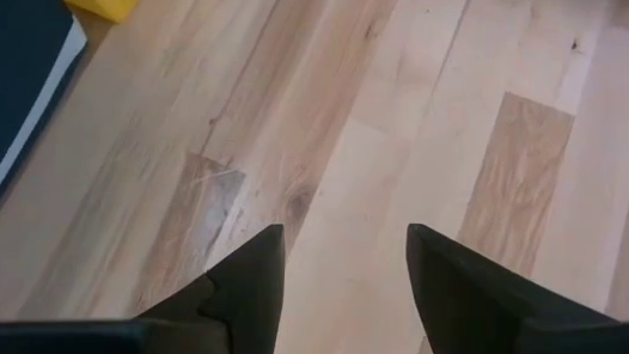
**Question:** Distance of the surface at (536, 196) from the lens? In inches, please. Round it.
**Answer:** Somewhere near 9 in.

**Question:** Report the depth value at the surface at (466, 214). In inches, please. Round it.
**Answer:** 9 in or so.

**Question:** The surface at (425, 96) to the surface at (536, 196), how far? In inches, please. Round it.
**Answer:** Looks like 4 in.

